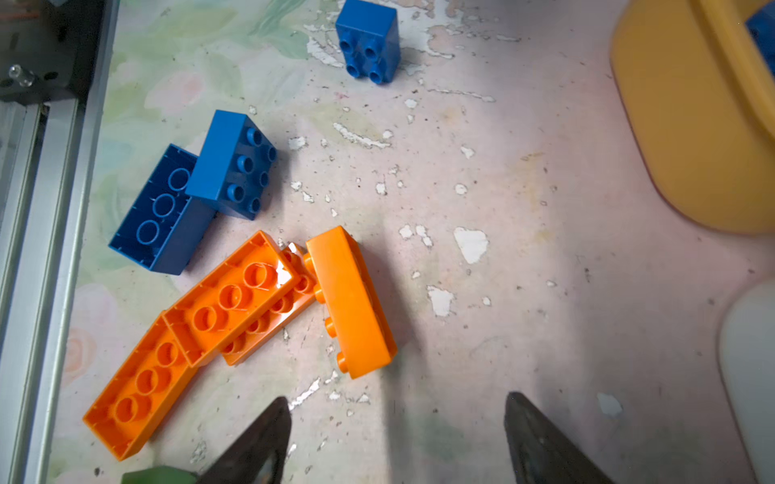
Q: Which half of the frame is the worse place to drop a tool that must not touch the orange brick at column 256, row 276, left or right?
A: left
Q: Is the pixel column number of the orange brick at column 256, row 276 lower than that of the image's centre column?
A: yes
